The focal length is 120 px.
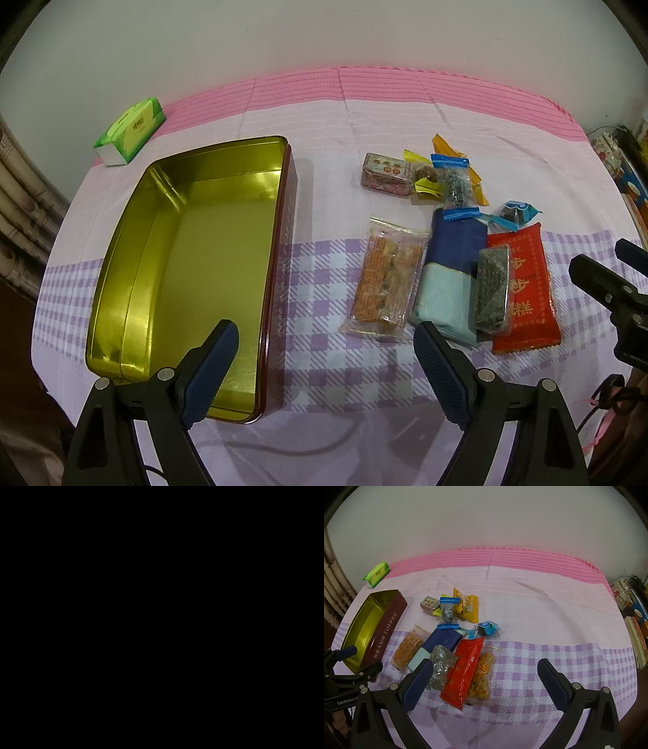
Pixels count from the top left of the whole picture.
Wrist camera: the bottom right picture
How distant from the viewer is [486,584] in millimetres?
292

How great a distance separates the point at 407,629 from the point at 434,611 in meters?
0.076

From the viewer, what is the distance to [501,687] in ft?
0.553

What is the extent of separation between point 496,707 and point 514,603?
0.198 metres

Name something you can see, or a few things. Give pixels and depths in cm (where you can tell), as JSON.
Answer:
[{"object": "green-flecked bar", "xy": [441, 667], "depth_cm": 15.0}, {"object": "red pack", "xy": [465, 667], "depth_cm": 15.7}, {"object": "green tissue pack", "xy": [376, 573]}, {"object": "empty gold-lined toffee tin", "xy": [390, 617], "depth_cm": 20.7}]

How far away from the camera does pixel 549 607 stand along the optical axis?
0.798 ft

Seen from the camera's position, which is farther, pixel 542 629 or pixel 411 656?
pixel 542 629

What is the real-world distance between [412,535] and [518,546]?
0.449 metres

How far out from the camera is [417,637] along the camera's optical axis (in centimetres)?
20.8

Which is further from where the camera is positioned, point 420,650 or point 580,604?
point 580,604

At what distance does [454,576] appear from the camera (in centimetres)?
32.3

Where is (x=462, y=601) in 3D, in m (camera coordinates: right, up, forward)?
(-0.044, 0.040, 0.233)

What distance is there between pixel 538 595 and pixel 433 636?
0.777 ft

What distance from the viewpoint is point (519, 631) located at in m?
0.221

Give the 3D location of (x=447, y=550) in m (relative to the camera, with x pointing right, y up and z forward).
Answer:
(-0.158, 0.303, 0.443)

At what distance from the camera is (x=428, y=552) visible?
1.471 ft

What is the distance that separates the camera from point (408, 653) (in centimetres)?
18.3

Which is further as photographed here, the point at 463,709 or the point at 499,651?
the point at 499,651
